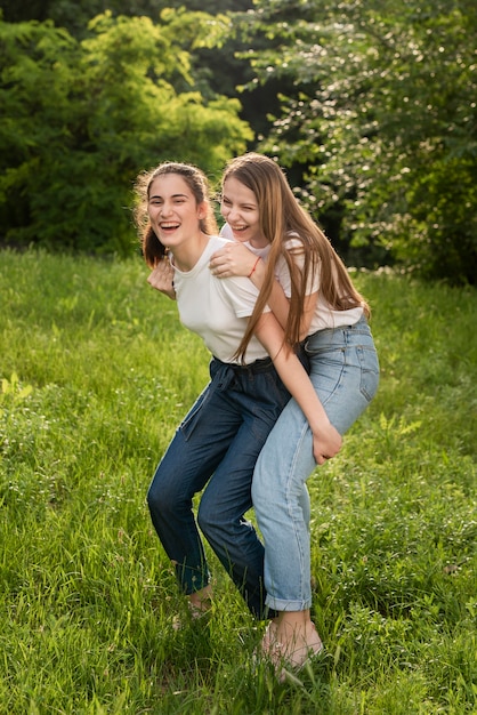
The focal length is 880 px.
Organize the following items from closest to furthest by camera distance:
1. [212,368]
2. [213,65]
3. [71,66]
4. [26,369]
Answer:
1. [212,368]
2. [26,369]
3. [71,66]
4. [213,65]

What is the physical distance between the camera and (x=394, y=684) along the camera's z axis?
2.59m

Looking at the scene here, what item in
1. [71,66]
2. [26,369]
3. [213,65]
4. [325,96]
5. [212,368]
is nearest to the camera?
[212,368]

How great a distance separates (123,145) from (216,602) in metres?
9.44

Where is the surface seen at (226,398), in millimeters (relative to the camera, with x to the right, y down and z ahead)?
(-40, 137, 2955)

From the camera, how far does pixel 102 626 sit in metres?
2.86

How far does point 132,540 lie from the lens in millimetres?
3480

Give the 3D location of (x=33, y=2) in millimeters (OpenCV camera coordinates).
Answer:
(-3780, -6539, 16172)

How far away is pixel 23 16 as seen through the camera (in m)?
16.3

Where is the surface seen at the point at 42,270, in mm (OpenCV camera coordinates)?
(-1795, -801, 8039)

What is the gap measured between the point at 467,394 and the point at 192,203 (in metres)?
3.56

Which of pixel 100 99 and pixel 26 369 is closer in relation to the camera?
pixel 26 369

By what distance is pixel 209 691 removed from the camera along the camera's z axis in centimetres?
260

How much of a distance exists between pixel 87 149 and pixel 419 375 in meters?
7.55

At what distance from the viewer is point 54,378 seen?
529cm

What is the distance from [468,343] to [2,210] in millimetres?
8344

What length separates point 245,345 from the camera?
2.75 m

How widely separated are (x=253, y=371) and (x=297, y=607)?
0.76m

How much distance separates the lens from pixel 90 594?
10.1 feet

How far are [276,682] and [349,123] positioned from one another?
8.15 m

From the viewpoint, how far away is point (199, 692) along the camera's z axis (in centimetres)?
267

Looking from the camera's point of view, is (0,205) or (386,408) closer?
(386,408)

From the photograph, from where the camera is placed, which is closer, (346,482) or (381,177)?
(346,482)
